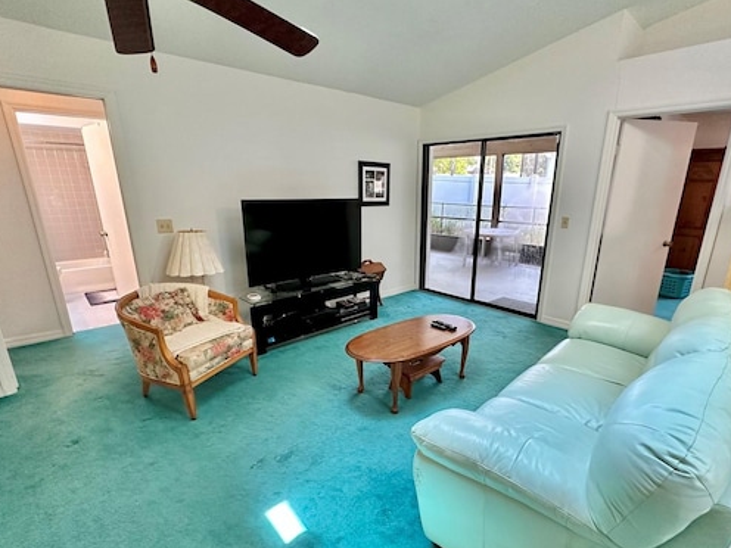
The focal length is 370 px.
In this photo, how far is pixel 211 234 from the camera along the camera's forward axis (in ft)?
11.6

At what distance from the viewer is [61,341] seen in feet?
12.2

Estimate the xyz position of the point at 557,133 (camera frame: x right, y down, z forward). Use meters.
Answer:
(1.92, -1.37, 3.64)

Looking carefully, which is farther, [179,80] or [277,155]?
[277,155]

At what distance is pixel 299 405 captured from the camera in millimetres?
2507

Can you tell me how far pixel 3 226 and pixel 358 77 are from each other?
3500mm

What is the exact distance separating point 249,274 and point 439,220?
342cm

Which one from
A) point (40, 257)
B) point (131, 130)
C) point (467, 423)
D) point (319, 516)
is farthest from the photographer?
point (40, 257)

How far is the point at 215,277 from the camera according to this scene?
361 cm

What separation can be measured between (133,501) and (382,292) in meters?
3.59

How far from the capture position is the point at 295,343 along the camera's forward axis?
11.7ft

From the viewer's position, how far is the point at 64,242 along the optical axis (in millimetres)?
6019

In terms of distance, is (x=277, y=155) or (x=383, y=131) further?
(x=383, y=131)

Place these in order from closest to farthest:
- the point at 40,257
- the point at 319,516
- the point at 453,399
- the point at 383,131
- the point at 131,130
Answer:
the point at 319,516
the point at 453,399
the point at 131,130
the point at 40,257
the point at 383,131

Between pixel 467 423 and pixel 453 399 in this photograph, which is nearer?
pixel 467 423

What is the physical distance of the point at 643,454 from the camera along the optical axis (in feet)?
2.45

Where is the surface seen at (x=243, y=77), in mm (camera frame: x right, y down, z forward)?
(-1052, -1719, 3513)

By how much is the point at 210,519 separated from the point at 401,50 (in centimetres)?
372

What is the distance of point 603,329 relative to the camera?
2253 mm

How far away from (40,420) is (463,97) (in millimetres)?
4750

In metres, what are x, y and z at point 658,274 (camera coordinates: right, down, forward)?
(3.01, 0.02, 3.58)

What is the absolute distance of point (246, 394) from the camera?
8.80 feet

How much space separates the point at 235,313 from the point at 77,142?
4.87 metres
